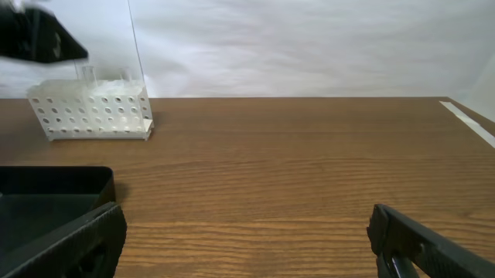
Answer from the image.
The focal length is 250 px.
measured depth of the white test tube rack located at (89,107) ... 42 cm
